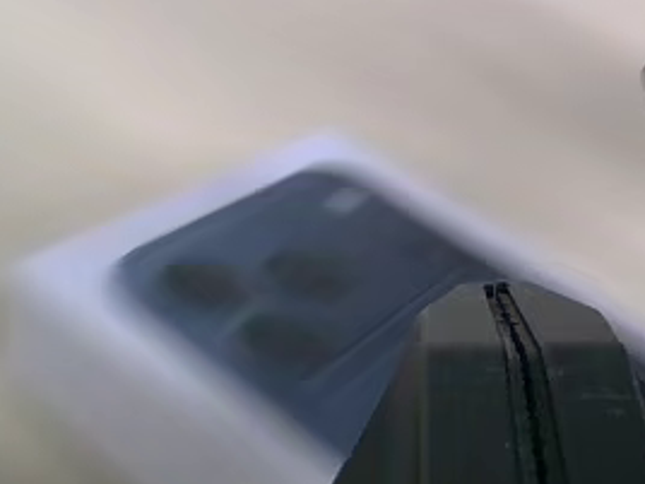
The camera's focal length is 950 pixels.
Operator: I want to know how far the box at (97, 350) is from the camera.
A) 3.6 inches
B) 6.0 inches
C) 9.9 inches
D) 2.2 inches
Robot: B)
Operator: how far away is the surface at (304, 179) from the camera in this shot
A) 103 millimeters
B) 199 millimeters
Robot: B)
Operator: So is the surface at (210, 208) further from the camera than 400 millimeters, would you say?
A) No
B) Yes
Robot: A)
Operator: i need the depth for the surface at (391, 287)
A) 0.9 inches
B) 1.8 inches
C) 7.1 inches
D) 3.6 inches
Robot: C)
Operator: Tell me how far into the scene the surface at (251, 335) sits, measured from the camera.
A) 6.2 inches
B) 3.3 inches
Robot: A)
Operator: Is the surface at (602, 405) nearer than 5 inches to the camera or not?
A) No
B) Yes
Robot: B)
